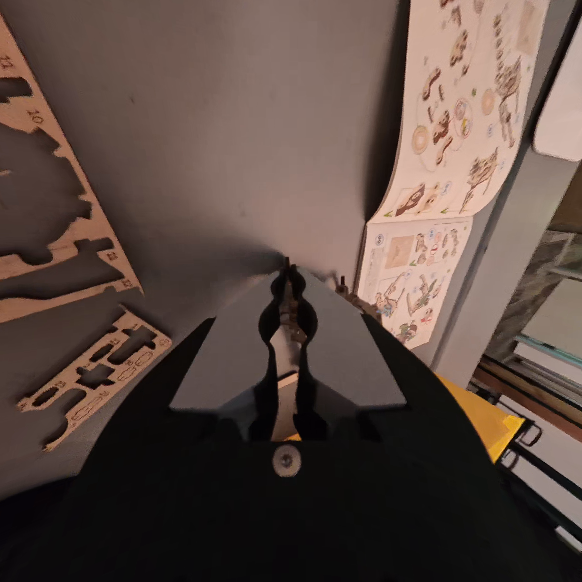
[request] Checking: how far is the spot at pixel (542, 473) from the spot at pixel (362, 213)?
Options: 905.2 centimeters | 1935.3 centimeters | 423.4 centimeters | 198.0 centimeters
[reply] 423.4 centimeters
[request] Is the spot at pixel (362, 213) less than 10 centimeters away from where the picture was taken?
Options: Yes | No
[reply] No
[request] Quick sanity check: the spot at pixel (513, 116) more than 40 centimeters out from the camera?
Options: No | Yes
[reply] No
